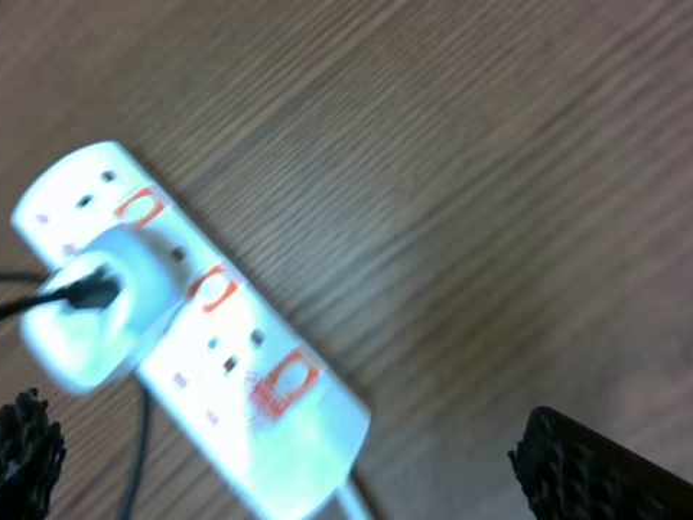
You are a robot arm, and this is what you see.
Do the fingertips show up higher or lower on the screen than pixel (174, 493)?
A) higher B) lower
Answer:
A)
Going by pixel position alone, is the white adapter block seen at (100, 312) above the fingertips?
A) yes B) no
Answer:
A)
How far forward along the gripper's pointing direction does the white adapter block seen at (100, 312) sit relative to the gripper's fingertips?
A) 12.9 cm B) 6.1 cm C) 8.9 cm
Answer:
C)
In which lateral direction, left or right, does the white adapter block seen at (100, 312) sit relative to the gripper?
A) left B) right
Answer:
A)
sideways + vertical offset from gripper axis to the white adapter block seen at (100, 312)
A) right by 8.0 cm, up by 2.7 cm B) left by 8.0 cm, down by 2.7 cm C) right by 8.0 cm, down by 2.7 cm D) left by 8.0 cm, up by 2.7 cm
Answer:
B)
